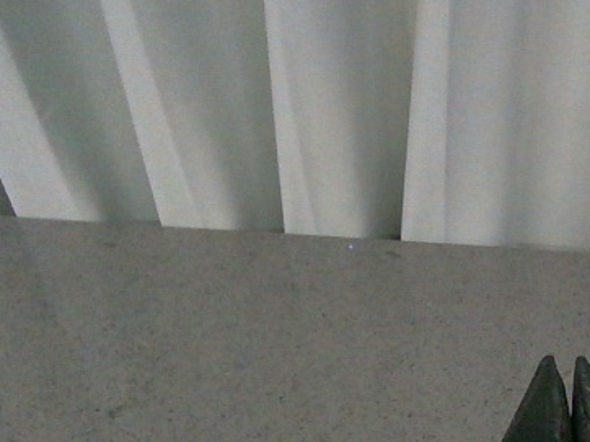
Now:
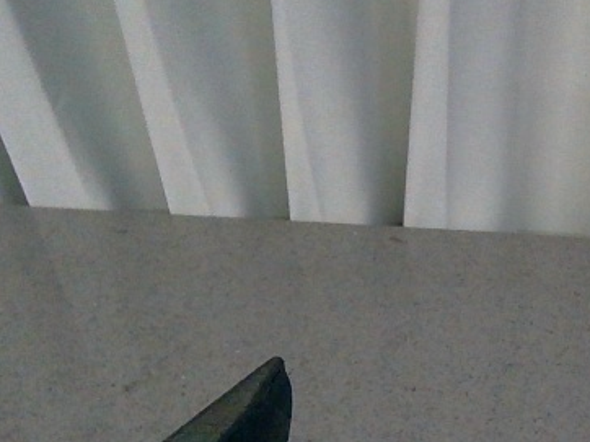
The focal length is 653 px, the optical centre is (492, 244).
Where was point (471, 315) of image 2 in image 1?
[470, 335]
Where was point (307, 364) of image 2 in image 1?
[299, 388]
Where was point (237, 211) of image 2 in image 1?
[229, 223]
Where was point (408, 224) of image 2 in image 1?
[405, 237]
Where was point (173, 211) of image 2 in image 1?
[164, 223]
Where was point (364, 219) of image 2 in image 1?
[360, 232]
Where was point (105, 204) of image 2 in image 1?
[93, 216]
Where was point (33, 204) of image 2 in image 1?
[20, 215]
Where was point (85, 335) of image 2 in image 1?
[69, 355]
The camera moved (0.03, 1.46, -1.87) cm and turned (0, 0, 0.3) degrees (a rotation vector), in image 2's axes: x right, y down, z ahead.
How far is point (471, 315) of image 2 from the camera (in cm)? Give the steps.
In image 1: (470, 335)
Lens distortion: small
Without the rotation = (470, 335) rotated by (0, 0, -0.3) degrees = (470, 335)
Parallax in y = 335 - 315 = 20 px
Pixels from centre = 335 - 244 = 91 px
Depth = (focal length * move down - pixels from centre * move ahead) / parallax = (653 * 1.46 - 91 * (-1.87)) / 20 = (953.38 - (-170.17)) / 20 = 1123.55 / 20 = 56.2 cm
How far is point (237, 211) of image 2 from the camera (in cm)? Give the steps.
In image 1: (229, 223)
Lens distortion: small
Without the rotation = (229, 223) rotated by (0, 0, -0.3) degrees = (229, 224)
Parallax in y = 224 - 211 = 13 px
Pixels from centre = 224 - 244 = -20 px
Depth = (focal length * move down - pixels from centre * move ahead) / parallax = (653 * 1.46 - (-20) * (-1.87)) / 13 = (953.38 - 37.4) / 13 = 915.98 / 13 = 70.5 cm
